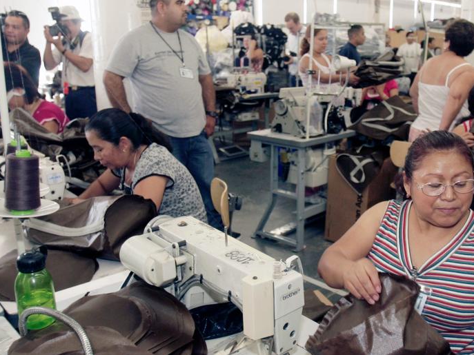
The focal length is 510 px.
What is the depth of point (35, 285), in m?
1.221
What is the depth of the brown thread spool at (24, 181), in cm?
138.9
